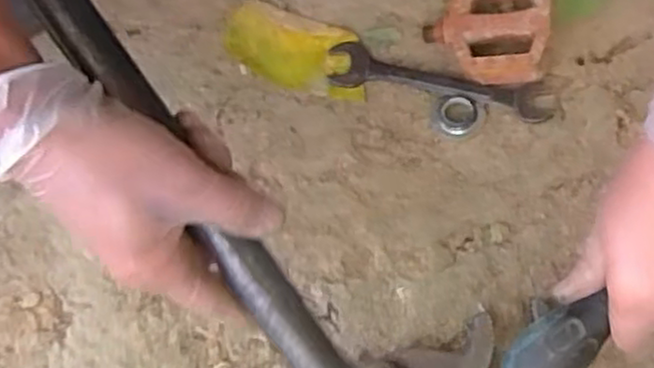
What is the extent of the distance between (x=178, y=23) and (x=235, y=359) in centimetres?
24.4

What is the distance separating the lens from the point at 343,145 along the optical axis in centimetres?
50.6

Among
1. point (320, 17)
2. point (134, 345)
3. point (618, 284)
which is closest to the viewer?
point (618, 284)

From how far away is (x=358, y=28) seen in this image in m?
0.534

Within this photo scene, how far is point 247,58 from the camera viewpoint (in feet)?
1.766

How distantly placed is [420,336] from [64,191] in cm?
22.1

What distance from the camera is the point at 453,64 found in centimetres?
51.4

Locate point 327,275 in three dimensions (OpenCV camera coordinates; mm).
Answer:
(3, 58, 478)

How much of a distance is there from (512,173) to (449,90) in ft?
0.242

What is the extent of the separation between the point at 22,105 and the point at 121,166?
46 mm

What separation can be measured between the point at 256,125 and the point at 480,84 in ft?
0.517

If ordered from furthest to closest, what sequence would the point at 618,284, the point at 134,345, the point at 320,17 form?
the point at 320,17
the point at 134,345
the point at 618,284

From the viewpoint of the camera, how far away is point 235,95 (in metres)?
0.535

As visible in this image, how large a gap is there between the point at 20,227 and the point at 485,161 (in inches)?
12.10

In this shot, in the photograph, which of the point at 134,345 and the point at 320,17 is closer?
the point at 134,345

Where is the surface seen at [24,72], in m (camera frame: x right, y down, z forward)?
(-0.123, -0.047, 0.337)

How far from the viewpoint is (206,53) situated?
0.548 metres

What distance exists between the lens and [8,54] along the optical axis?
0.347 meters

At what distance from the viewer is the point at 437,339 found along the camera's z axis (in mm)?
454

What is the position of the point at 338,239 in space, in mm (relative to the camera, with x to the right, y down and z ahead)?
(11, 36, 485)

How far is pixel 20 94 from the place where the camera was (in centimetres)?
33.6

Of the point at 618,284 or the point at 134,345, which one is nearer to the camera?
the point at 618,284
